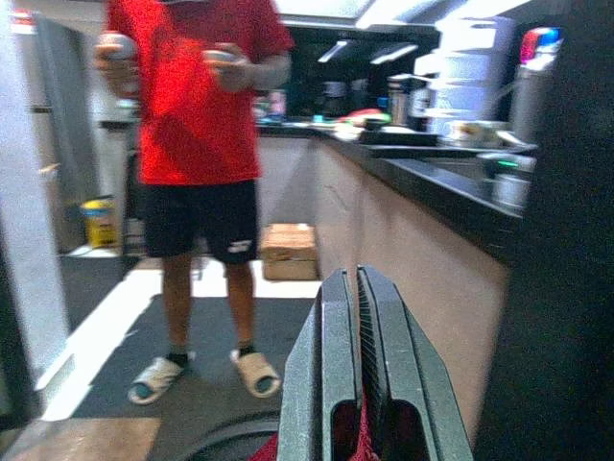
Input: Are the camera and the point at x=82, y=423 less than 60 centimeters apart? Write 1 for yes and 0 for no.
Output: 0
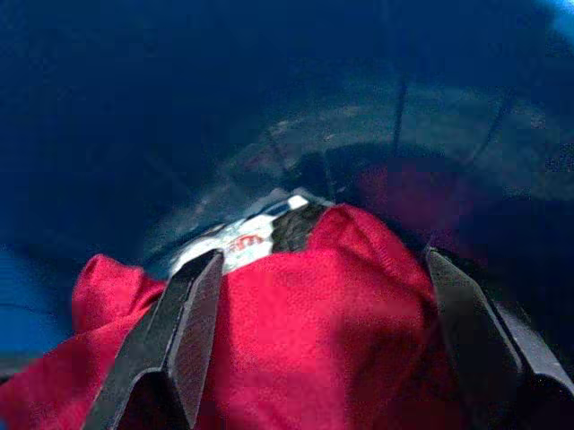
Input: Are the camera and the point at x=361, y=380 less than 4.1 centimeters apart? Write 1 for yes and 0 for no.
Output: 0
